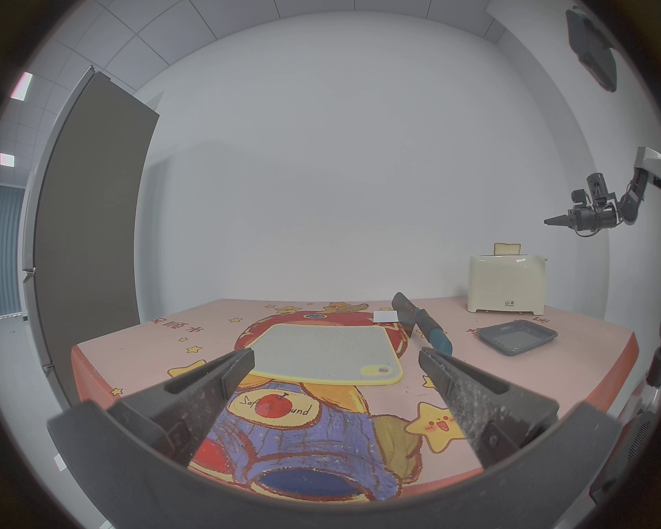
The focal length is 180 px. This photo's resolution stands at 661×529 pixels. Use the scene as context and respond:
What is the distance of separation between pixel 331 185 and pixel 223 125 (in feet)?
2.214

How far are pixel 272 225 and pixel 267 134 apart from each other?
0.430 m

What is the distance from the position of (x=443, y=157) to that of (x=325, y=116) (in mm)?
532

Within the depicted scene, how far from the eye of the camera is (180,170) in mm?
696

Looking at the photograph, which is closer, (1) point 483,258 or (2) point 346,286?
(1) point 483,258

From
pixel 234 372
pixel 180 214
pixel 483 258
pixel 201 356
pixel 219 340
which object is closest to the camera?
pixel 234 372

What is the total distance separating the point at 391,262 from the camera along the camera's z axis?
63.4cm

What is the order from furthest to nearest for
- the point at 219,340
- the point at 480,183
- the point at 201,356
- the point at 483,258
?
the point at 480,183
the point at 483,258
the point at 219,340
the point at 201,356

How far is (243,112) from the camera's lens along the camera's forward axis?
0.665m

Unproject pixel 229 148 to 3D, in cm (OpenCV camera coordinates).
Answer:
(-47.3, -54.1, 67.3)

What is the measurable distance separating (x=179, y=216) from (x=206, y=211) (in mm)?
189

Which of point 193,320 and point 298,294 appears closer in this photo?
point 193,320

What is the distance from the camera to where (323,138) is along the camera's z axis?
0.641m

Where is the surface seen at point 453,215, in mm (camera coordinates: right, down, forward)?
(482, -197, 611)

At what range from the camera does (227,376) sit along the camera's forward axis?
6.9cm

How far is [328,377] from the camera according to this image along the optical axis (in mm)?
211

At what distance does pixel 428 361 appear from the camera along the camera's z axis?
0.079 m

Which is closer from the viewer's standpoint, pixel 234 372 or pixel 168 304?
pixel 234 372

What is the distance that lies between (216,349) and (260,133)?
0.846 metres

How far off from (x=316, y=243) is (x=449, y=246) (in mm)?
514

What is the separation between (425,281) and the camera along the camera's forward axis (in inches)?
24.63

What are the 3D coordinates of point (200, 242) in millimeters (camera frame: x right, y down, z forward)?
(-583, -103, 691)

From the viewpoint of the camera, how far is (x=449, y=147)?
60.0cm
